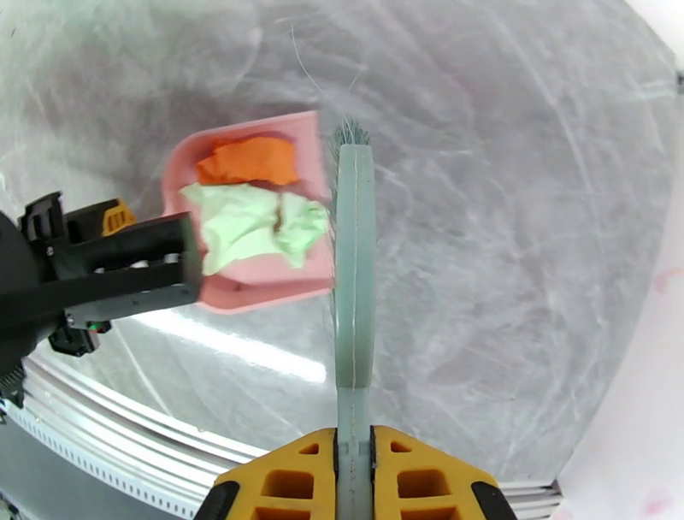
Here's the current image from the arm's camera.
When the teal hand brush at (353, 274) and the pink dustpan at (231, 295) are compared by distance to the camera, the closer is the teal hand brush.
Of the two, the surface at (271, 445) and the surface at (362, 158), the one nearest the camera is the surface at (362, 158).
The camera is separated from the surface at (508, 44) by 28.1 cm.
